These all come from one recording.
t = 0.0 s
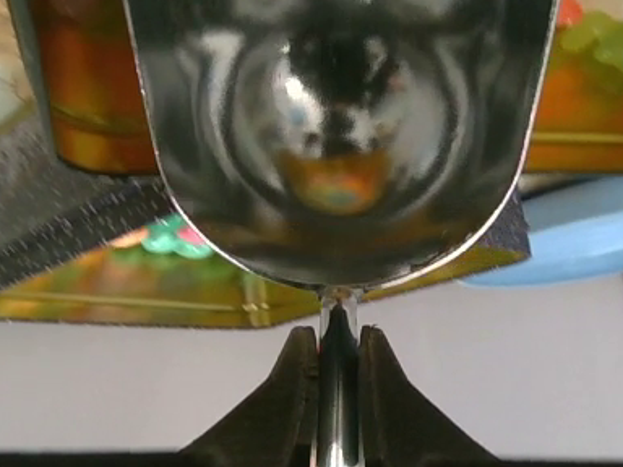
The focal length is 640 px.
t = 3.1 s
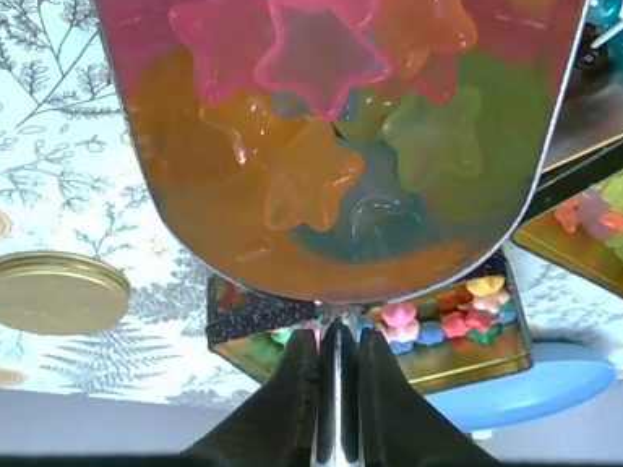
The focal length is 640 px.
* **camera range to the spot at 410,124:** 10.4 cm
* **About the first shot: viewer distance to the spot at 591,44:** 17.2 cm
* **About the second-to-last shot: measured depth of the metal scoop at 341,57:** 10.2 cm
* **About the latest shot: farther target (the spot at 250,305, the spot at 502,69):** The spot at 250,305
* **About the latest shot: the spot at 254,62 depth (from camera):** 9.9 cm
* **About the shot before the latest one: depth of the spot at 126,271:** 32.0 cm
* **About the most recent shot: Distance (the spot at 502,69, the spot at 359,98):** 2.2 cm
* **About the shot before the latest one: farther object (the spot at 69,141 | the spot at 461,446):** The spot at 69,141
